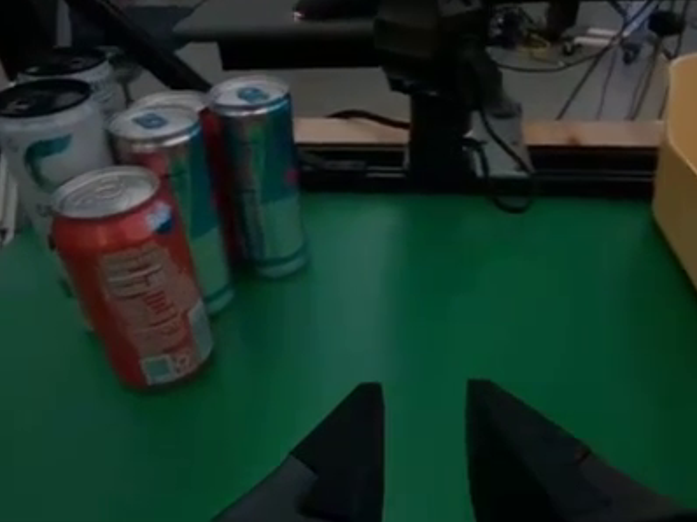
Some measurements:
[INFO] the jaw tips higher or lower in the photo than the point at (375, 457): higher
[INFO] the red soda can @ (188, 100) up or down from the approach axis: up
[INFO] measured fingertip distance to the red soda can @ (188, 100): 331 mm
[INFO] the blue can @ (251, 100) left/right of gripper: left
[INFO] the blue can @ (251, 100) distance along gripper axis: 286 mm
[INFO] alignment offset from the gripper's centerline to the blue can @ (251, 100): left by 78 mm and up by 52 mm
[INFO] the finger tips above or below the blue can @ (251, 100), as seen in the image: below
